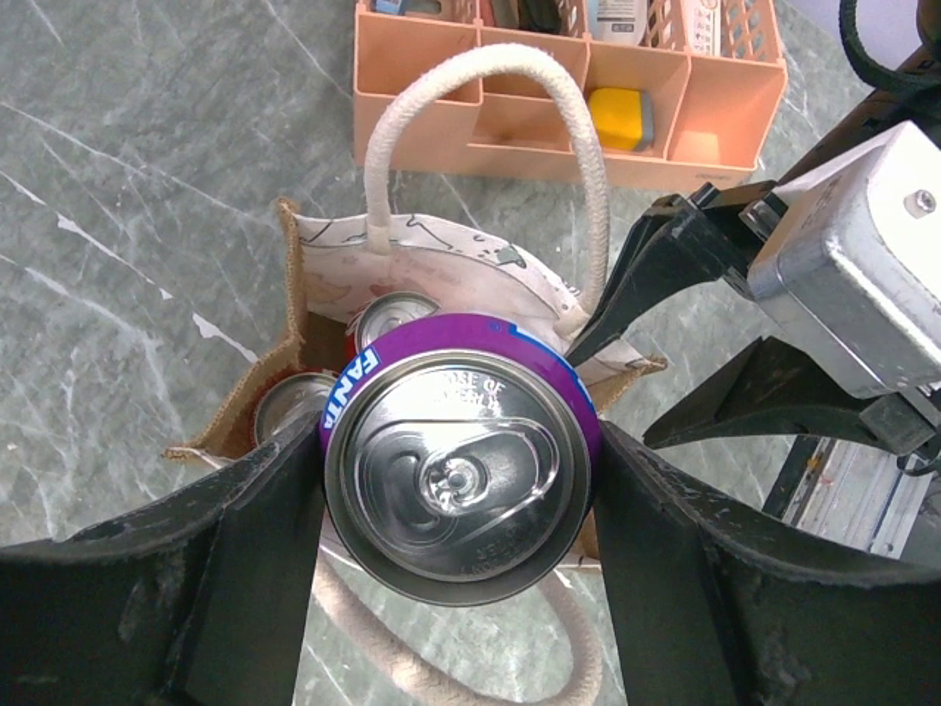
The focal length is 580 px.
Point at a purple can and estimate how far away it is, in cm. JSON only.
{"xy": [462, 427], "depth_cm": 11.7}
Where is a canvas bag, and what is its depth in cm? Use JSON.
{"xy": [350, 261], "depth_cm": 31.1}
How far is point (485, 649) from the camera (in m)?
0.389
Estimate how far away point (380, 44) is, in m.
0.404
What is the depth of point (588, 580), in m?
0.413
